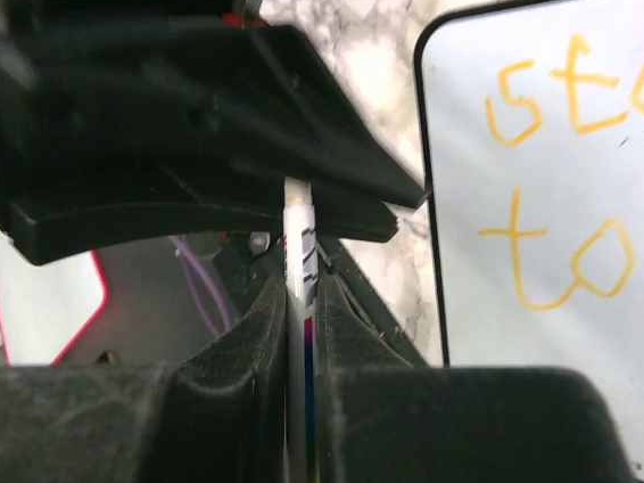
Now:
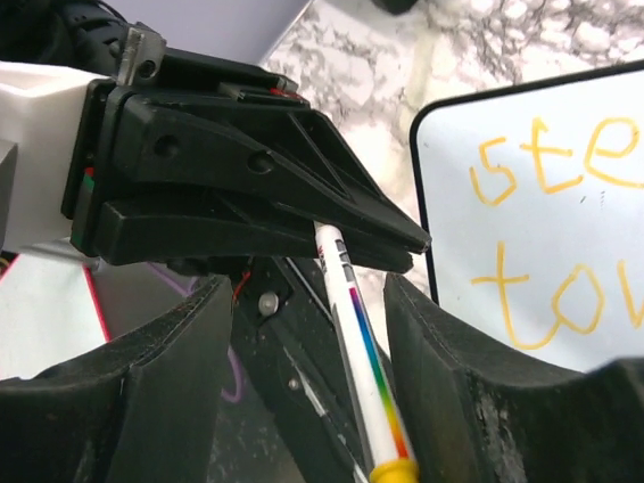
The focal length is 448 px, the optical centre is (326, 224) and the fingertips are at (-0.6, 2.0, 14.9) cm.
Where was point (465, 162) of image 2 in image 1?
[480, 91]
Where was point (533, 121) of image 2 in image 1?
[570, 39]
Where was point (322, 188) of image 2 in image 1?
[289, 142]
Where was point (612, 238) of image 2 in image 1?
out of view
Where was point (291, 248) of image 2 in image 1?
[253, 225]
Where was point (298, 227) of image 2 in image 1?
[261, 200]
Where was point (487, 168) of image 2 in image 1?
[507, 99]
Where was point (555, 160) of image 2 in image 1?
[594, 90]
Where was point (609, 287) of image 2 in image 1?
[642, 247]
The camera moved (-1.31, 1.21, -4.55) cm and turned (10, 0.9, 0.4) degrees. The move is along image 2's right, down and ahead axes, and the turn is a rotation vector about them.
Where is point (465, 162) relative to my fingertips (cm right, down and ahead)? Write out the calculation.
Same point in image 1: (480, 91)
Lens distortion: small
Without the rotation = (480, 91) rotated by (-10, -0.9, -0.4) degrees = (466, 172)
Shift in y = 172 - 162 = 10 px
Pixels from centre = 172 - 224 = -52 px
Depth = (focal length * move down - pixels from centre * move ahead) / shift = (448 * 1.21 - (-52) * (-4.55)) / 10 = (542.08 - 236.6) / 10 = 305.48 / 10 = 30.5 cm
Right of the camera = (x - centre x) * depth / focal length = (465 - 326) * 30.5 / 448 = 9.5 cm
Down from the camera = (y - centre y) * depth / focal length = (162 - 224) * 30.5 / 448 = -4.2 cm
From the fingertips = (right, down, depth) - fingertips = (9.5, -4.2, 30.5) - (-0.6, 2.0, 14.9) = (10.1, -6.2, 15.6) cm
Between the fingers? no
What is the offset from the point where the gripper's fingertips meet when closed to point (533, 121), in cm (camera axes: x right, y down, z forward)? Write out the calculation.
Same point in image 1: (570, 39)
Lens distortion: small, but there's too little parallax to triangulate reliably
Depth by eye: about 27.2 cm
Right of the camera = (x - centre x) * depth / focal length = (533 - 326) * 27.2 / 448 = 12.6 cm
Down from the camera = (y - centre y) * depth / focal length = (121 - 224) * 27.2 / 448 = -6.3 cm
From the fingertips = (right, down, depth) - fingertips = (12.6, -6.3, 27.2) - (-0.6, 2.0, 14.9) = (13.2, -8.3, 12.3) cm
Between the fingers? no
